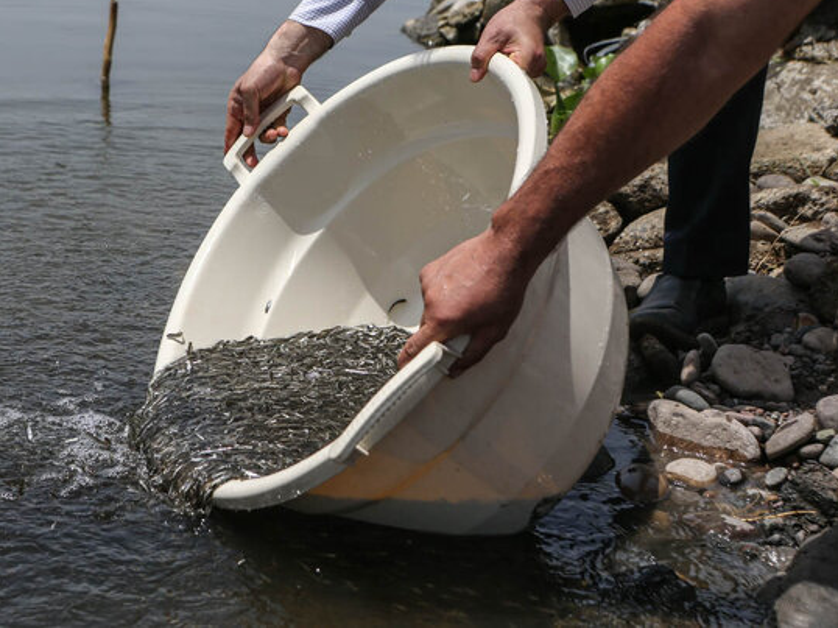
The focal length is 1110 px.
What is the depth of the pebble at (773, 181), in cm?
464.5
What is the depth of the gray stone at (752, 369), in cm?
344.9
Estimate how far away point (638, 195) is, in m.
4.516
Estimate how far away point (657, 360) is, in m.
3.557
